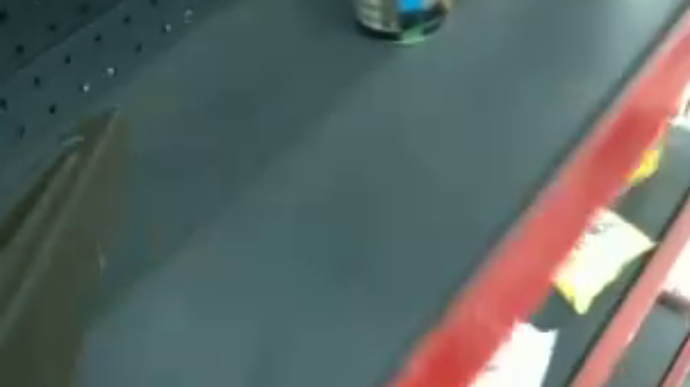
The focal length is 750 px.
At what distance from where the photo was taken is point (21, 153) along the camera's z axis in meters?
0.483

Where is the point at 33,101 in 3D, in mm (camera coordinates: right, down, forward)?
(-197, -58, 477)

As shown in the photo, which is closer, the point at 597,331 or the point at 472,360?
the point at 472,360

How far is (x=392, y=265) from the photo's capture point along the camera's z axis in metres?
0.384

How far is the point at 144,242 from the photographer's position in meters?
0.423

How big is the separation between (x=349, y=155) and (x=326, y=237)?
62 mm

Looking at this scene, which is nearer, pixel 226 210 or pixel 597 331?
pixel 226 210

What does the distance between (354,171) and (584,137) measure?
13.3 centimetres

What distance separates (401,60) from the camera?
49.5cm

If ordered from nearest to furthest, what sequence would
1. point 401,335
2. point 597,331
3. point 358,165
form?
point 401,335 < point 358,165 < point 597,331

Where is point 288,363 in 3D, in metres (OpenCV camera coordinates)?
(-0.026, 0.080, 0.356)

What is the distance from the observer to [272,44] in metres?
0.526

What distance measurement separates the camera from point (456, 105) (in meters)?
0.458

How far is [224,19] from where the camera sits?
1.821 feet

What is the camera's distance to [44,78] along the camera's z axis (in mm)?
476

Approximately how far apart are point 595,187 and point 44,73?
0.345m

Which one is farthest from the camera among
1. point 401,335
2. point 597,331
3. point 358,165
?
point 597,331

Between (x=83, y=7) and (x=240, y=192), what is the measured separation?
164 millimetres

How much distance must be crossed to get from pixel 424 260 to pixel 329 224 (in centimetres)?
5.9

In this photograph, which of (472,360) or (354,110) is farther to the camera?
(354,110)

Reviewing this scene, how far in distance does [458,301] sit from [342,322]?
5.7 centimetres

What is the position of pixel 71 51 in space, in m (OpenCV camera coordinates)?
(-0.175, -0.092, 0.483)

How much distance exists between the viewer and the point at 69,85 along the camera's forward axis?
0.491 metres
